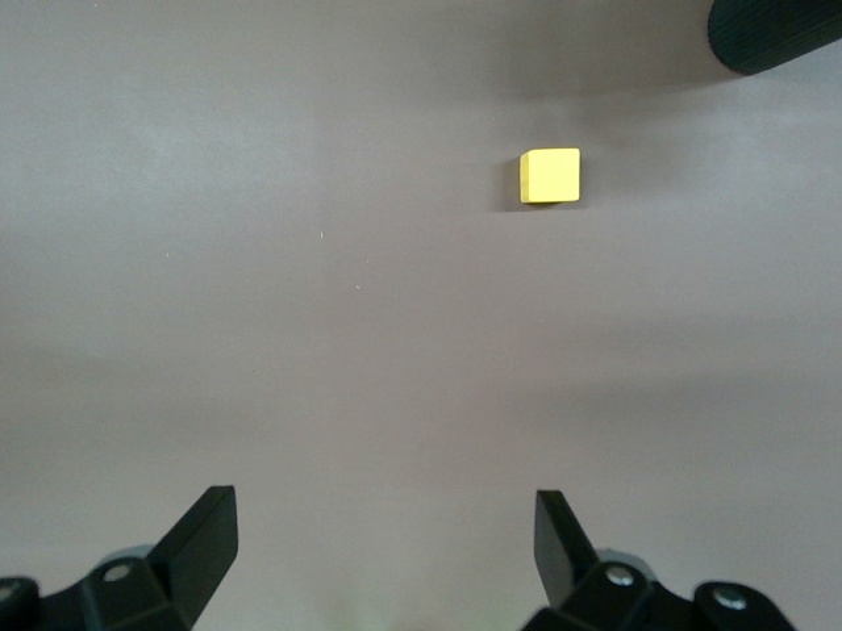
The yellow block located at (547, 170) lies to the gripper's right.
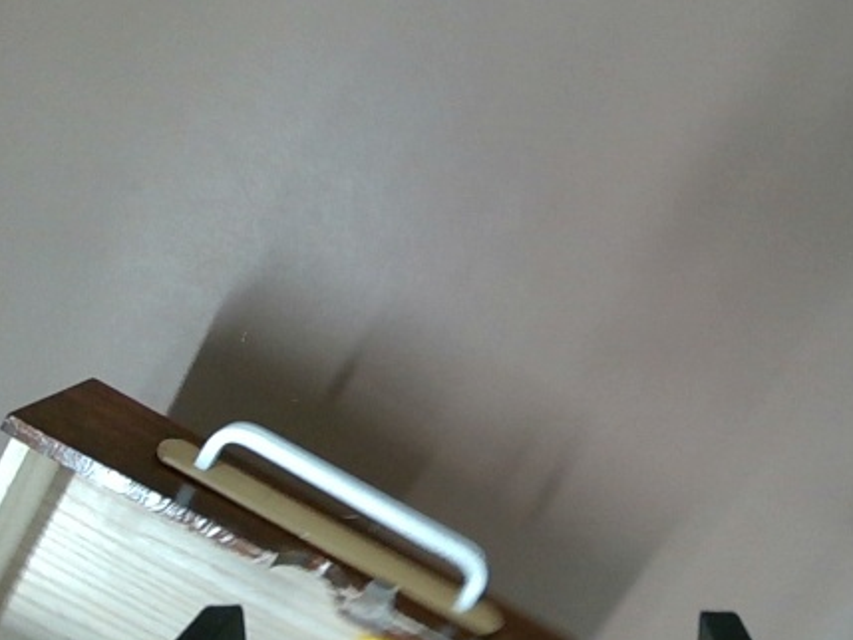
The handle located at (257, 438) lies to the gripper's left.
